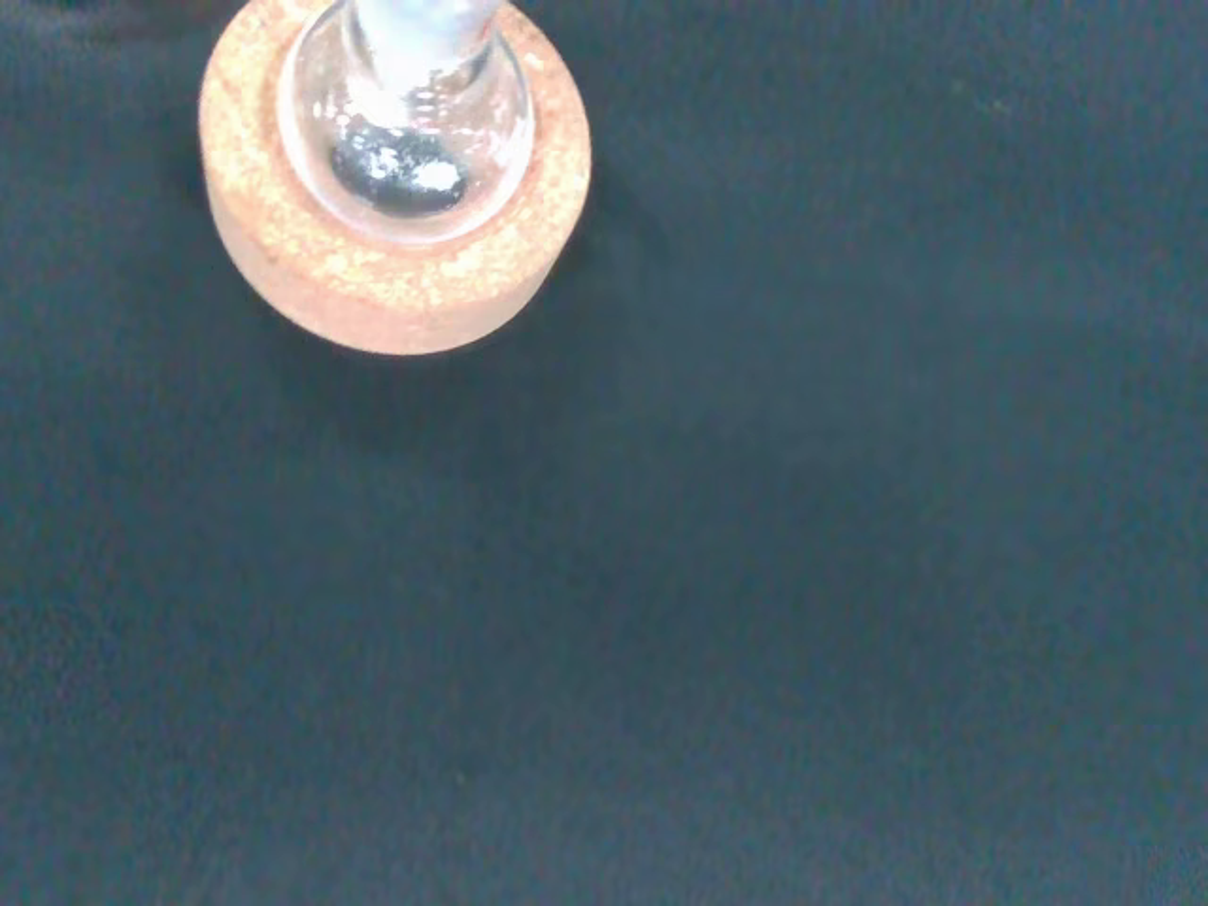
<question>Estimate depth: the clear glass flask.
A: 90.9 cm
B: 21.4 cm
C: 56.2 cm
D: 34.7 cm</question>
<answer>B</answer>
